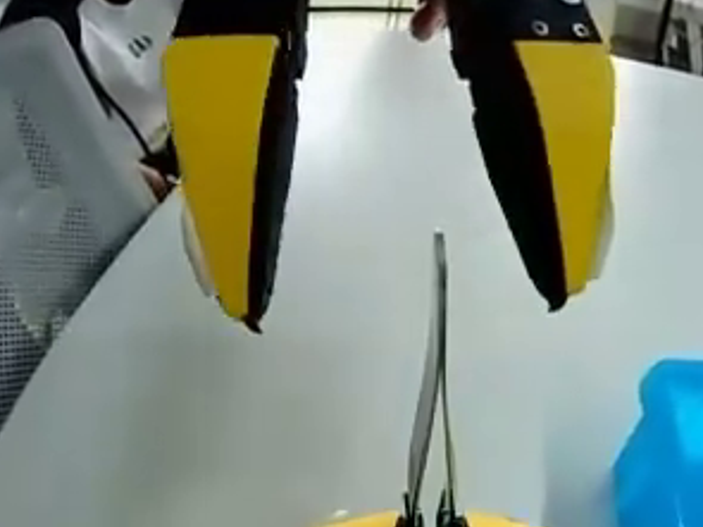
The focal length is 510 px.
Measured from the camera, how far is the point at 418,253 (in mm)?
267

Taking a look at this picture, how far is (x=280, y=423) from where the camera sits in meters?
0.189

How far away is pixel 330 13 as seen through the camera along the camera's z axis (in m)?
4.143

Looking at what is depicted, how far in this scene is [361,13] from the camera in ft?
12.957

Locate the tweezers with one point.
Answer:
[434, 399]

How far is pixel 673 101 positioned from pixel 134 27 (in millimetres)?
797

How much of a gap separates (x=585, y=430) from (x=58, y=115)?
0.332 m

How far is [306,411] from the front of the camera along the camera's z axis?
0.194 meters

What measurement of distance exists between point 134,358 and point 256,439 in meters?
0.078

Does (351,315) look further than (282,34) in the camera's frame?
Yes

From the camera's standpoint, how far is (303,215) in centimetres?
30.1

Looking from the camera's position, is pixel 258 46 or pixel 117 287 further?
pixel 117 287

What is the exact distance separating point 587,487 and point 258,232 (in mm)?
151

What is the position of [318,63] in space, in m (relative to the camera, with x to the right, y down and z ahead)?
(-0.045, -0.233, 0.558)

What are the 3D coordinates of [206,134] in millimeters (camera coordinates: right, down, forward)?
(-25, -21, 80)

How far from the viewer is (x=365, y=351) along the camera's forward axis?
21.6 cm

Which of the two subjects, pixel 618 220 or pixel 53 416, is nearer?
pixel 53 416

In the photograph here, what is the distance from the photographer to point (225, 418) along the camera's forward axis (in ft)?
0.629
